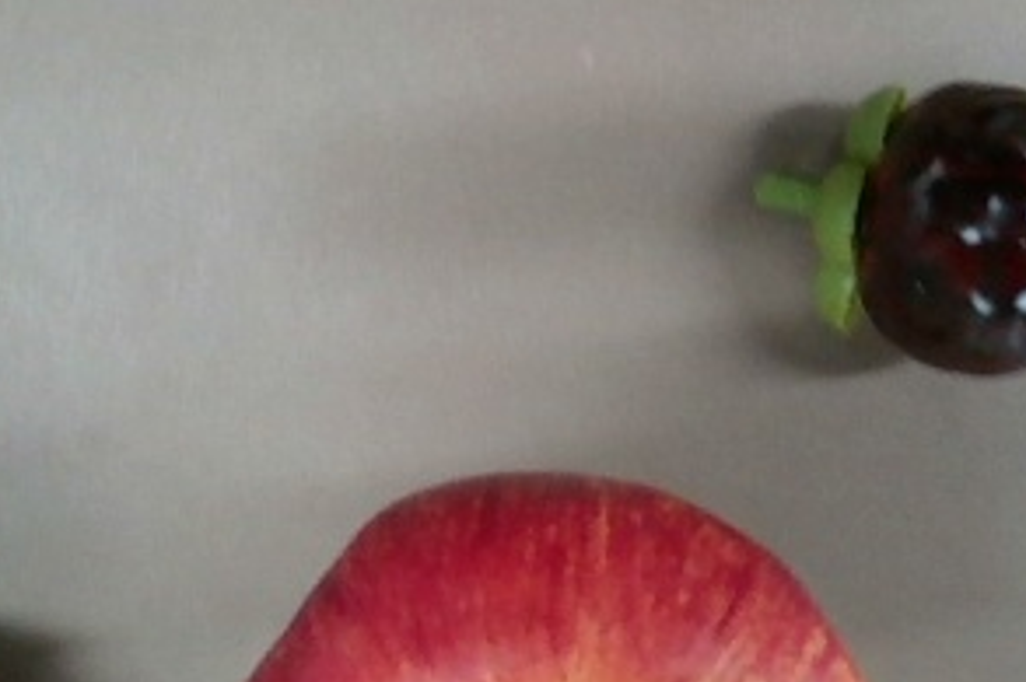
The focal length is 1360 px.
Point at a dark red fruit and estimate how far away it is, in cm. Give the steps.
Pixel: (989, 236)
Edge pixels: (987, 85), (987, 372)
Apparent span = 372 − 85 = 287 px
Real span ≈ 5.8 cm
Depth = focal length × real span ÷ apparent span = 1360 × 5.8 ÷ 287 = 27.5 cm
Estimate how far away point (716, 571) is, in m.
0.136
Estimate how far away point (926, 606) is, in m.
0.327
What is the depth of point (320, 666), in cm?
13.1
